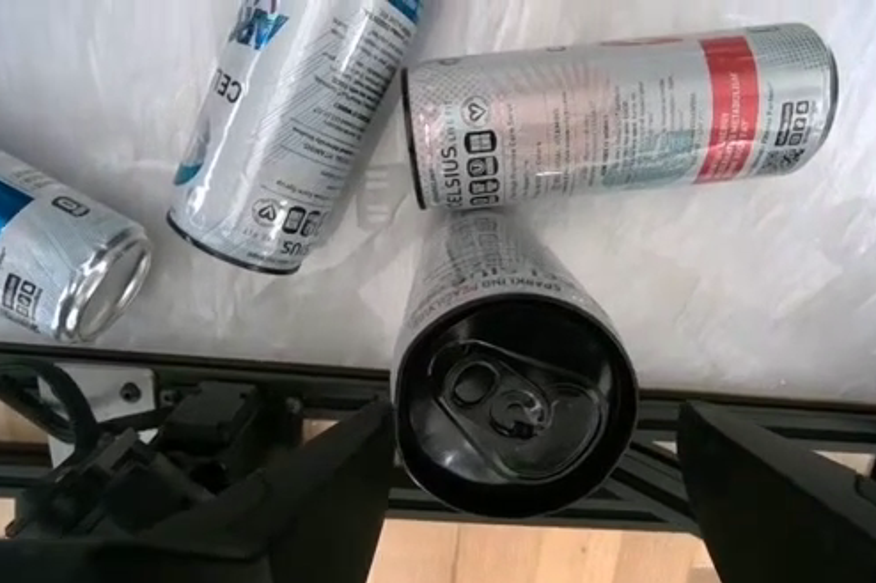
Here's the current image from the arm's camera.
- In your own frame, how far and which ways do you need to move to touch the silver can seen at (18,245) in mm? Tell me briefly.
- 175 millimeters to the left, 13 millimeters up and 103 millimeters forward.
- Compute the distance along the gripper's forward axis from the finger tips to the black-topped can seen at (515,392). In mm, please. Tell me briefly.
- The black-topped can seen at (515,392): 17 millimeters.
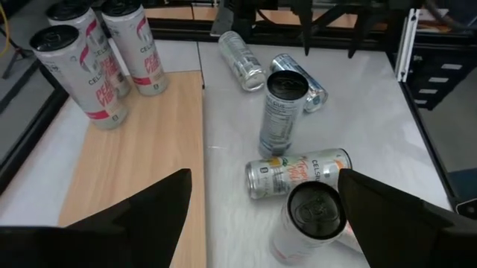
- In your own frame, how far and which ways do you need to move to touch the black-topped can seen at (310,224) in mm? Tell me briefly.
- 51 millimeters to the right, 89 millimeters down and 75 millimeters forward.
- Compute the distance along the gripper's forward axis from the finger tips to the light wooden board seen at (133,153). In mm, please. Tell me briefly.
- The light wooden board seen at (133,153): 247 millimeters.
